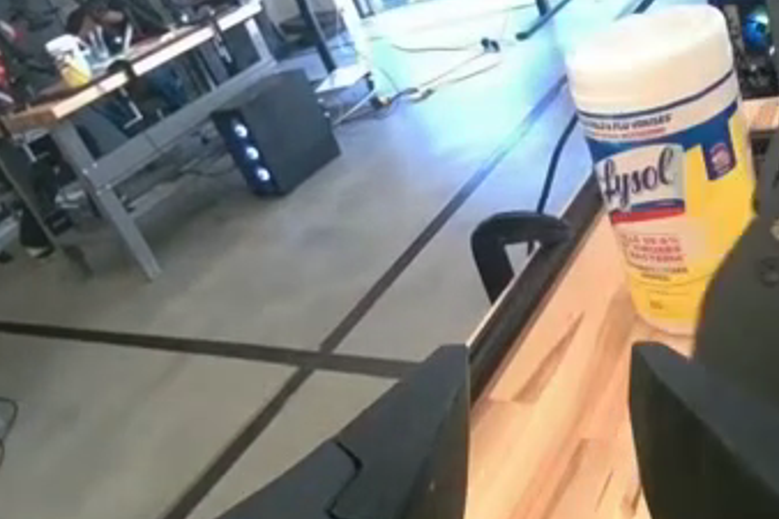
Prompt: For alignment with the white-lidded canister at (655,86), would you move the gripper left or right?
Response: Right.

